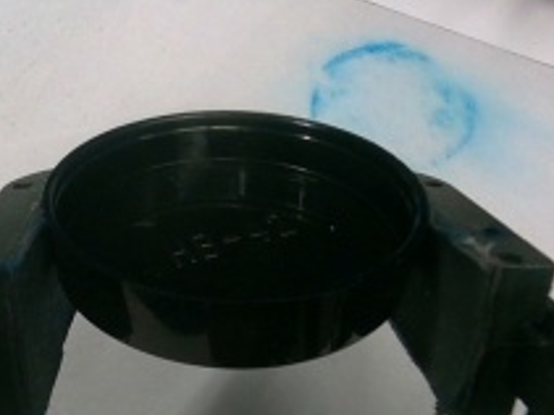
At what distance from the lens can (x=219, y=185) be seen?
0.11 meters

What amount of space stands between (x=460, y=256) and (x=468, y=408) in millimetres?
21

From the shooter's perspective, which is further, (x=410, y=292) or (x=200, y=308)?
(x=410, y=292)

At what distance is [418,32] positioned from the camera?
187 millimetres

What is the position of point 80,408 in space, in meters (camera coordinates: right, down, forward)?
(-0.046, 0.047, 0.125)

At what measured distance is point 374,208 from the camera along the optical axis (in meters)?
0.10

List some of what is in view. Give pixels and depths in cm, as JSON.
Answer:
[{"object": "black round cap", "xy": [234, 256], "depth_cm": 9.9}]

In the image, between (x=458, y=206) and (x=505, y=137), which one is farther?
(x=505, y=137)

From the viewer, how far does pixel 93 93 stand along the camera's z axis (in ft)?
0.58

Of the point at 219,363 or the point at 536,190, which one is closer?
the point at 219,363

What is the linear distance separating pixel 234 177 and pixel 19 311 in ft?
0.16

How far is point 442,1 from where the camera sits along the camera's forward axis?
0.638 feet

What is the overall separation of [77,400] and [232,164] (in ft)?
0.22

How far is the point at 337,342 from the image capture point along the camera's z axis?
0.253ft

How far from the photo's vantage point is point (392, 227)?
98 mm

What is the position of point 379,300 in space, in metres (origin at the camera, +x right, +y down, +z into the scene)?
(0.014, 0.013, 0.081)

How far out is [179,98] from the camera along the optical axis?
0.576 ft
